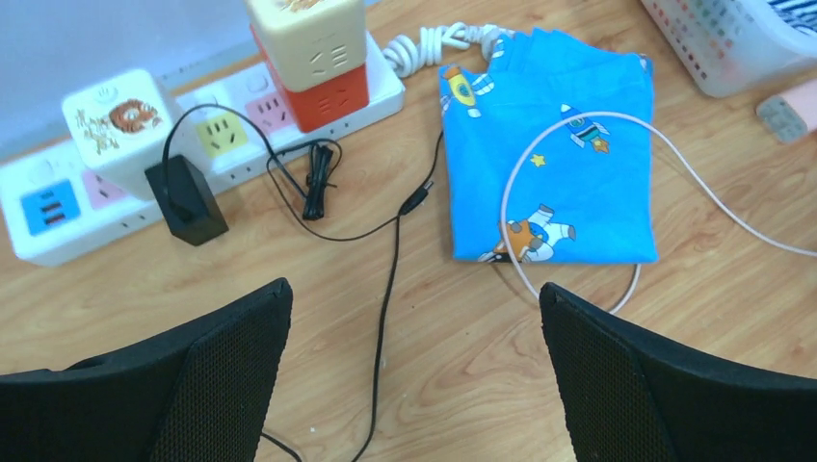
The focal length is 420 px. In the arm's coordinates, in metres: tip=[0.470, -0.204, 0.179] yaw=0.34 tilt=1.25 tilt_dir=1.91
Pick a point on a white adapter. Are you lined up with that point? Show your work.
White adapter: at (310, 31)
Spot straight below the gripper: (417, 344)
Error right in the image ≈ -0.057 m
Error up in the image ≈ 0.142 m
Image right, in the arm's axes = (cos(yaw), sin(yaw)) = (cos(0.34), sin(0.34)) = (0.943, 0.333)
Image up, in the arm's axes = (-sin(yaw), cos(yaw)) = (-0.333, 0.943)
Move = error right × image right + error up × image up = -0.057 × (0.943, 0.333) + 0.142 × (-0.333, 0.943) = (-0.101, 0.115) m
Target = tip + move = (0.470, -0.204) + (-0.101, 0.115) = (0.369, -0.089) m
Length of the move = √((-0.101)² + 0.115²) = 0.153 m
Lined up (within 0.02 m)? 0.153 ≥ 0.02, so no
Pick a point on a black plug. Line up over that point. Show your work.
Black plug: at (197, 223)
Spot straight below the gripper: (417, 344)
Error right in the image ≈ -0.137 m
Error up in the image ≈ 0.062 m
Image right, in the arm's axes = (cos(yaw), sin(yaw)) = (cos(0.34), sin(0.34)) = (0.943, 0.333)
Image up, in the arm's axes = (-sin(yaw), cos(yaw)) = (-0.333, 0.943)
Move = error right × image right + error up × image up = -0.137 × (0.943, 0.333) + 0.062 × (-0.333, 0.943) = (-0.150, 0.013) m
Target = tip + move = (0.470, -0.204) + (-0.150, 0.013) = (0.320, -0.191) m
Length of the move = √((-0.150)² + 0.013²) = 0.151 m
Lined up to begin with (within 0.02 m)? 0.151 ≥ 0.02, so no
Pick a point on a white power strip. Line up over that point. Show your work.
White power strip: at (69, 214)
Spot straight below the gripper: (417, 344)
Error right in the image ≈ -0.247 m
Error up in the image ≈ 0.080 m
Image right, in the arm's axes = (cos(yaw), sin(yaw)) = (cos(0.34), sin(0.34)) = (0.943, 0.333)
Image up, in the arm's axes = (-sin(yaw), cos(yaw)) = (-0.333, 0.943)
Move = error right × image right + error up × image up = -0.247 × (0.943, 0.333) + 0.080 × (-0.333, 0.943) = (-0.260, -0.007) m
Target = tip + move = (0.470, -0.204) + (-0.260, -0.007) = (0.210, -0.211) m
Length of the move = √((-0.260)² + (-0.007)²) = 0.260 m
Lined up to begin with (within 0.02 m)? 0.260 ≥ 0.02, so no
